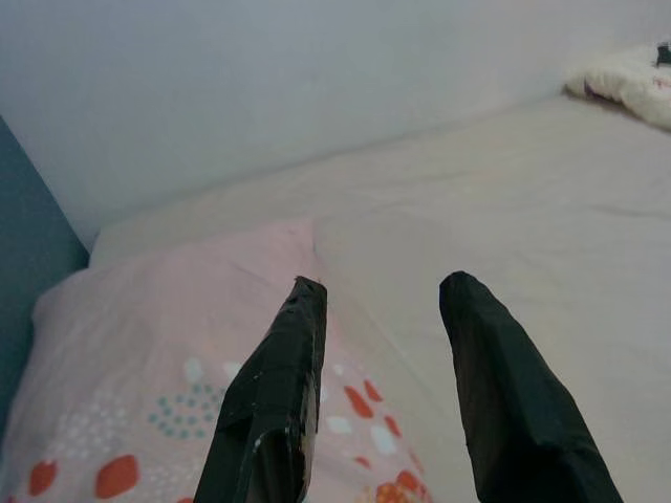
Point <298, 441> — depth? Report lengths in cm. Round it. 6 cm.
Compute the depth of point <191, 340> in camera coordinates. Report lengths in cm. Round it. 41 cm.
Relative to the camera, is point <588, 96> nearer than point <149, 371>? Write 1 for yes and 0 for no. 0
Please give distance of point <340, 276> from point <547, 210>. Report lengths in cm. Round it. 42 cm.
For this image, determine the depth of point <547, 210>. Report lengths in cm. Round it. 79 cm.
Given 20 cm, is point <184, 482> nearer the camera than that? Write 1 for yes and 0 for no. 0
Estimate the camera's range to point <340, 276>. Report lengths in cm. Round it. 68 cm.
